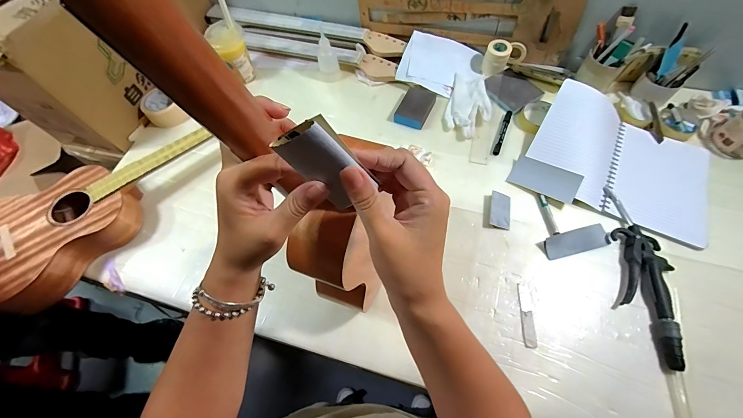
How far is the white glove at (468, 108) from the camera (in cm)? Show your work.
Opposite edges: (467, 75), (467, 138)
Physical span ≈ 14.9 cm
Apparent span = 138 − 75 = 63 px
Focal length ≈ 320 px
Depth = focal length × physical span / apparent span = 320 × 14.9 / 63 = 75.7 cm
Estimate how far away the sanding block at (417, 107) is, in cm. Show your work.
Opposite edges: (425, 88), (405, 125)
Physical span ≈ 10.0 cm
Apparent span = √((425 − 405)² + (125 − 88)²) = 42 px
Depth = focal length × physical span / apparent span = 320 × 10.0 / 42 = 76.2 cm
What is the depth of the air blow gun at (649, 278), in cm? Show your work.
Opposite edges: (605, 187), (684, 370)
Physical span ≈ 34.5 cm
Apparent span = √((684 − 605)² + (370 − 187)²) = 199 px
Depth = focal length × physical span / apparent span = 320 × 34.5 / 199 = 55.5 cm
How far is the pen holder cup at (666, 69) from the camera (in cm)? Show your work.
Opposite edges: (689, 23), (629, 93)
Physical span ≈ 19.9 cm
Apparent span = √((689 − 629)² + (93 − 23)²) = 92 px
Depth = focal length × physical span / apparent span = 320 × 19.9 / 92 = 69.2 cm
